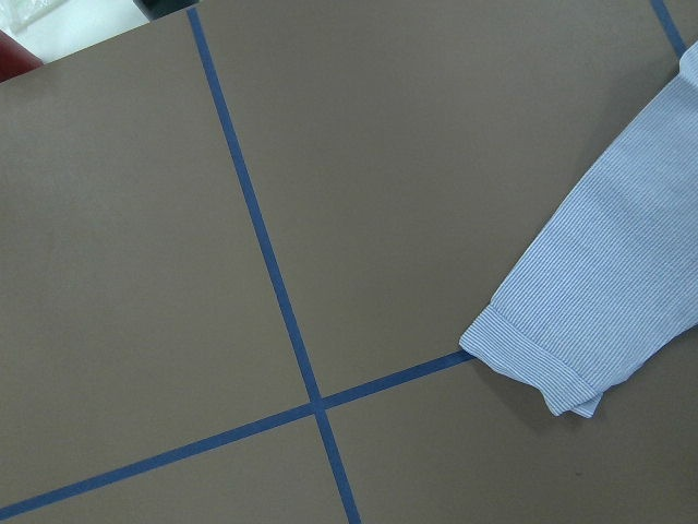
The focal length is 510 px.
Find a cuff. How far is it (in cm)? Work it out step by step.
Position in the image: (491, 338)
Opposite edges: (472, 323), (590, 415)
Span in pixels = √((590 - 472)² + (415 - 323)²) = 150 px
True span ≈ 11.4 cm
Depth = focal length · true span / span in pixels = 510 · 11.4 / 150 = 38.8 cm
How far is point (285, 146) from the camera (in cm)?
46.4
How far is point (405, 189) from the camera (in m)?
0.447
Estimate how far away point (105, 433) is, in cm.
44.7
